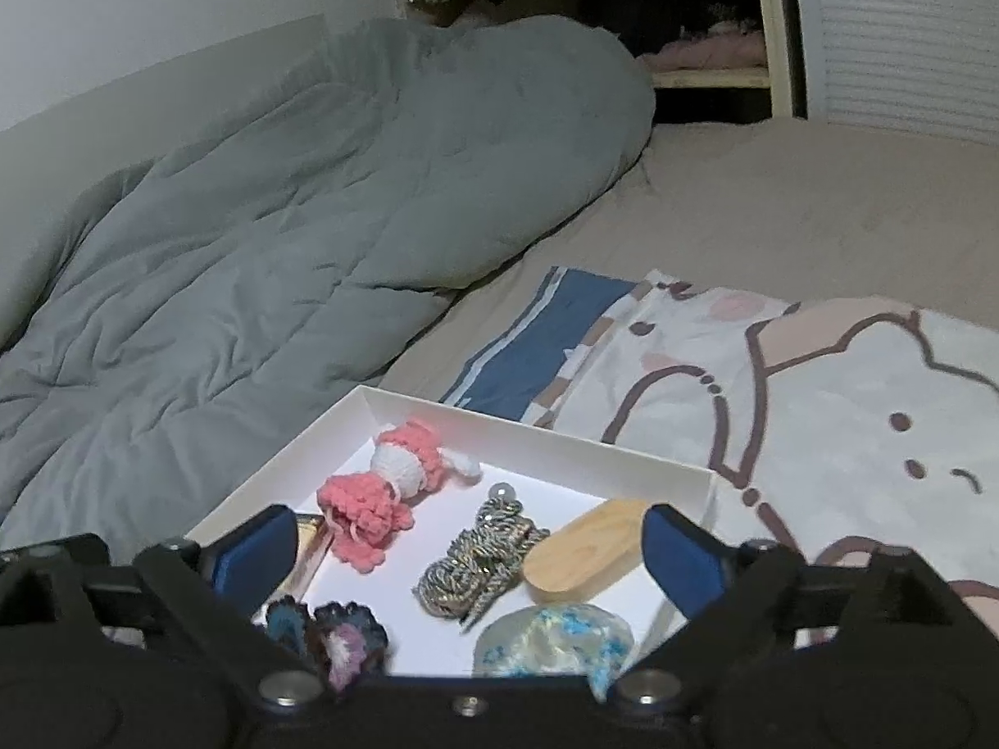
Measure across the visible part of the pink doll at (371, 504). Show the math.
True size: about 10.6 cm
Opposite edges: (332, 540), (440, 444)
Apparent size = sqrt((440 - 332)^2 + (540 - 444)^2) = 144 px
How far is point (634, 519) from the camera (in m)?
0.361
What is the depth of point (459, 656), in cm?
33.3
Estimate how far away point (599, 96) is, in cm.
91.1
